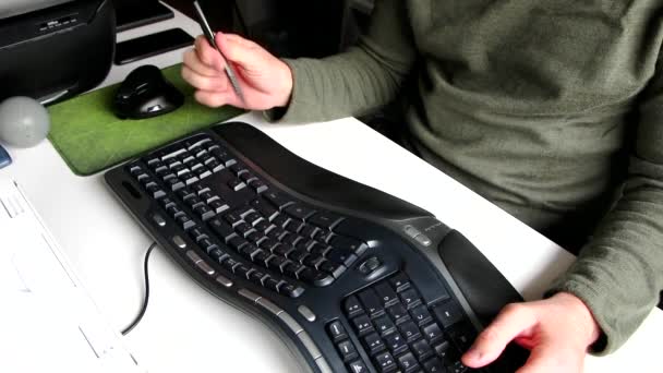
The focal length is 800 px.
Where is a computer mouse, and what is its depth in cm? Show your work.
Position in the image: (146, 95)
Edges: (113, 100), (179, 91)
Apparent size = √((179 − 113)² + (100 − 91)²) = 67 px
True size ≈ 8.8 cm
Depth = focal length × true size / apparent size = 800 × 8.8 / 67 = 105.1 cm
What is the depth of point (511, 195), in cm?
108.5
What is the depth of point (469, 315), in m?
0.810
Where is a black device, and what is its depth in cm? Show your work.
Position in the image: (152, 45)
Edges: (116, 55), (190, 35)
Apparent size = √((190 − 116)² + (55 − 35)²) = 77 px
True size ≈ 11.7 cm
Depth = focal length × true size / apparent size = 800 × 11.7 / 77 = 121.6 cm
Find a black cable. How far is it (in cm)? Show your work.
Position in the image: (146, 292)
Edges: (127, 334), (155, 241)
Apparent size = √((155 − 127)² + (334 − 241)²) = 97 px
True size ≈ 9.9 cm
Depth = focal length × true size / apparent size = 800 × 9.9 / 97 = 81.6 cm
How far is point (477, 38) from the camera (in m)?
1.053
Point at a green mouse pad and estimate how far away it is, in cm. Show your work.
Position in the image: (122, 136)
Edges: (50, 141), (242, 110)
Apparent size = √((242 − 50)² + (141 − 110)²) = 194 px
True size ≈ 25.3 cm
Depth = focal length × true size / apparent size = 800 × 25.3 / 194 = 104.3 cm
